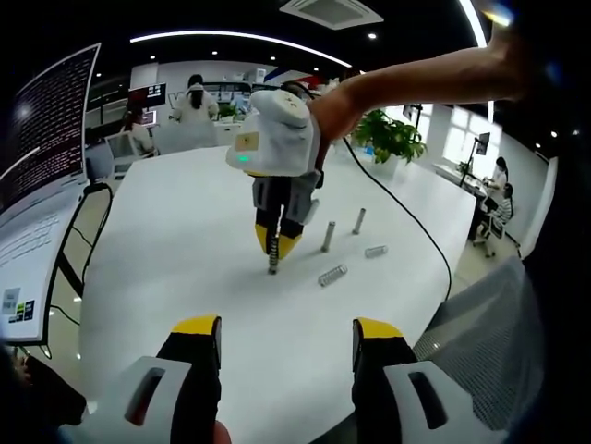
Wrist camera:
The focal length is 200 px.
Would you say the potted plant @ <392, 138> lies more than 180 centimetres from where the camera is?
no

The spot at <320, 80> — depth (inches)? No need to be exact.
191 inches or so.

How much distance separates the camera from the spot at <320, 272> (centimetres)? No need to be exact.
Roughly 30 centimetres.

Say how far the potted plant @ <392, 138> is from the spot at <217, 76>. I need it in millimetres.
Just about 5541 millimetres.

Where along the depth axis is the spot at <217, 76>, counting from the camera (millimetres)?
Maybe 3876 millimetres.

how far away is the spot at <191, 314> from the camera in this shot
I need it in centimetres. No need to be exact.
Roughly 21 centimetres from the viewpoint.

